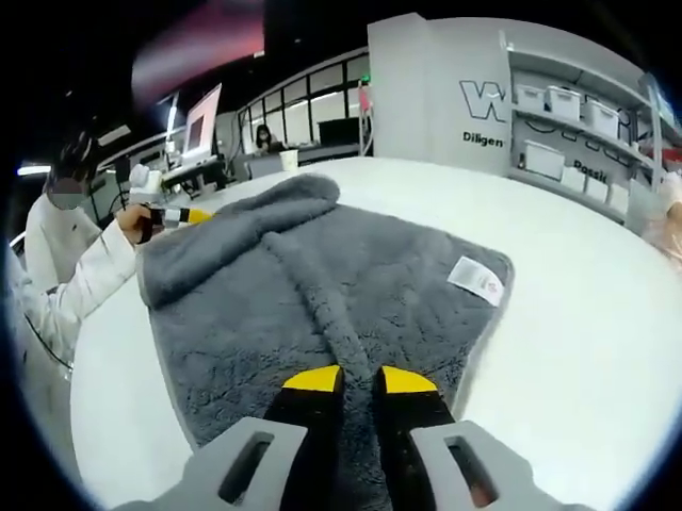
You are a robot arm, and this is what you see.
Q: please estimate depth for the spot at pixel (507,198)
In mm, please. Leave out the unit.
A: 438
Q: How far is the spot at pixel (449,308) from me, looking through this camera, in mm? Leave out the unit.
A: 156
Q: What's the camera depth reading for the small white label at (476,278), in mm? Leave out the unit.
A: 181
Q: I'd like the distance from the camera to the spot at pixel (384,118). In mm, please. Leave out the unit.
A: 2334
